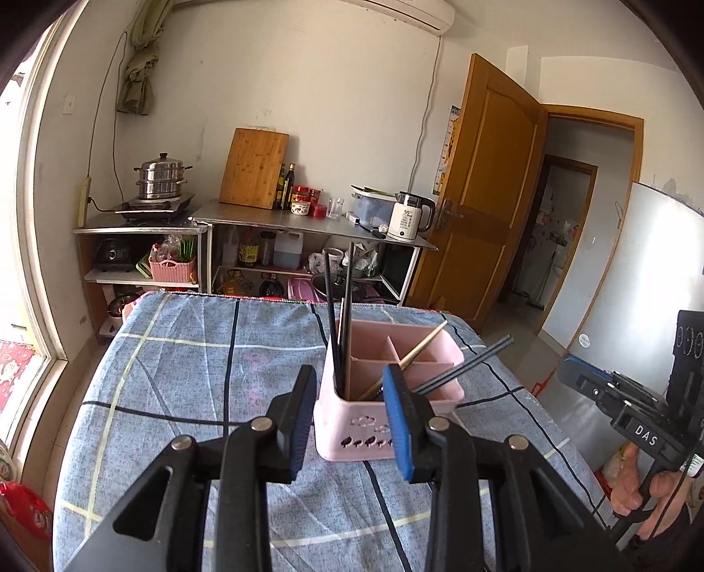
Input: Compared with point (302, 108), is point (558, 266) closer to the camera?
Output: No.
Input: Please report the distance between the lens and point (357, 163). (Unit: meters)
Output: 1.45 metres from the camera.
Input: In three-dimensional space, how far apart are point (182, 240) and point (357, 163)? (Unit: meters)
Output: 1.06 metres or so.
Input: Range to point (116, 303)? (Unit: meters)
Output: Around 1.06 metres.
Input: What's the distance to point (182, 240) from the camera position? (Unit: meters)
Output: 1.03 metres from the camera.
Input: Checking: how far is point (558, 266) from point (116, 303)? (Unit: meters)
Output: My estimate is 4.75 metres.
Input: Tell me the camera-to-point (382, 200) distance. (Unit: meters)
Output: Its depth is about 1.37 metres.
